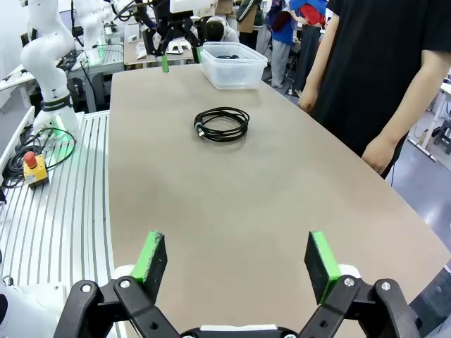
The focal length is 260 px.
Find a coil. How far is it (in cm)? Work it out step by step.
Location: (222, 123)
Endpoints: (193, 124), (248, 124)
Size in pixels = 248 - 193 = 55 px
Real size ≈ 13.9 cm
Depth = focal length × real size / size in pixels = 260 × 13.9 / 55 = 65.7 cm
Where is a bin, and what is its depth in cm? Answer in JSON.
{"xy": [234, 65], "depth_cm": 80.7}
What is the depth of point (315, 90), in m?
0.930
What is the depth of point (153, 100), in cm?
78.2
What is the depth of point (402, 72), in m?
0.557
